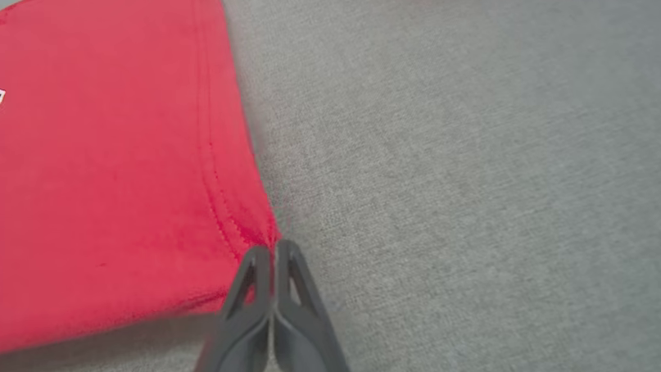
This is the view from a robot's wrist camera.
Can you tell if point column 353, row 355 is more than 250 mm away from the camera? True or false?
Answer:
false
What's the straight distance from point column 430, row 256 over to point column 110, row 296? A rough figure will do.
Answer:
110 mm
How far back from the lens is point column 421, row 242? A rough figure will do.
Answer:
133 mm
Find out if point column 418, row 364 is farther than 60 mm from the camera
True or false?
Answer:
true
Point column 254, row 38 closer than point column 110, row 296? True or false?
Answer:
false
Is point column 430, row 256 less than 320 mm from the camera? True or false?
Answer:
true
